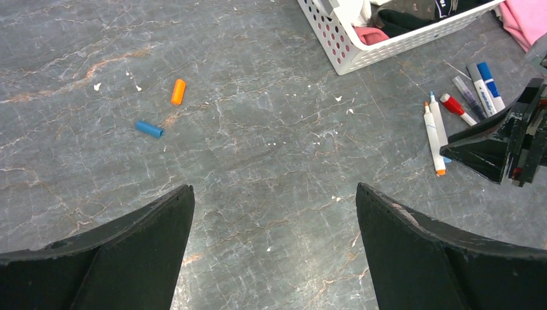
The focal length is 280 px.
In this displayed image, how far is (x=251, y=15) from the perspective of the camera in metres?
0.403

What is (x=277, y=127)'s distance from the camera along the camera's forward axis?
0.372 metres

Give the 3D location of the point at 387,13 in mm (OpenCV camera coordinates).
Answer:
(129, -167, 326)

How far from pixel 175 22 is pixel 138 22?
4.7 cm

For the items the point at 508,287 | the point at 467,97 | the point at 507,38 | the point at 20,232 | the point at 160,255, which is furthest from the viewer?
the point at 507,38

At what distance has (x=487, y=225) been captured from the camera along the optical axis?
1.321ft

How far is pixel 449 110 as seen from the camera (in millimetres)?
435

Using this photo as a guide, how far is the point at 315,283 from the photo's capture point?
0.337 metres

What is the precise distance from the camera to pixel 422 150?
40.9 centimetres

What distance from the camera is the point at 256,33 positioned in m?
0.398

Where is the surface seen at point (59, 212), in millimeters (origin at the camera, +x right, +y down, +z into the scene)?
(-239, 61, 301)

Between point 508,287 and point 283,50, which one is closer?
point 508,287

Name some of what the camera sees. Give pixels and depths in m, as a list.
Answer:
- blue cap [149, 129]: 0.331 m
- pens [438, 129]: 0.413 m
- orange cap [178, 91]: 0.348 m

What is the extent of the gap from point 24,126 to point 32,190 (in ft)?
0.245

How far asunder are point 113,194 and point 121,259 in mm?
276

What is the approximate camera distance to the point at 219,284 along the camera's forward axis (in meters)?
0.316

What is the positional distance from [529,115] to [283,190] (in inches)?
10.33

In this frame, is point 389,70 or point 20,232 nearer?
point 20,232
